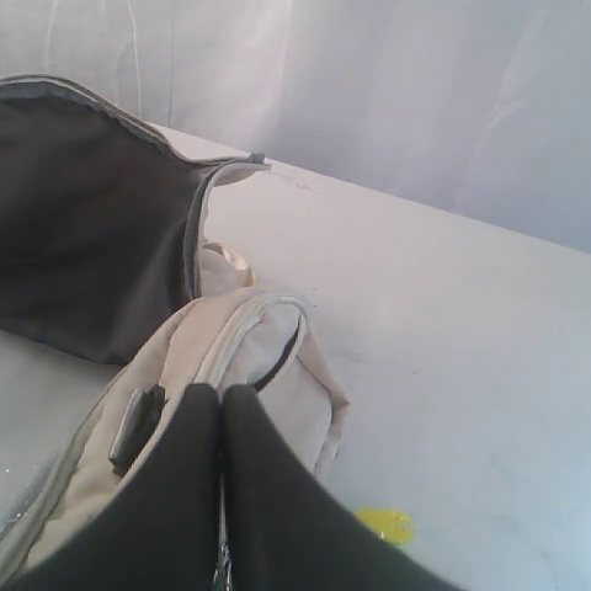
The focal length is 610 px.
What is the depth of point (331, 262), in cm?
63.1
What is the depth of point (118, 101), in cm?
86.9
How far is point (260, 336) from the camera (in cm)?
32.2
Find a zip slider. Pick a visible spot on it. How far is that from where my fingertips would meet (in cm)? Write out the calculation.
Where the fingertips would meet: at (222, 440), depth: about 12.0 cm
Zip slider: at (139, 421), depth: about 30.1 cm
Ahead = object depth - fingertip depth = 30.1 - 12.0 = 18.1 cm
Right of the fingertips: about -3.9 cm
Down from the fingertips: about 4.2 cm
Straight-line distance = sqrt(ahead^2 + right^2 + down^2) = sqrt(18.1^2 + (-3.9)^2 + 4.2^2) = 19.0 cm
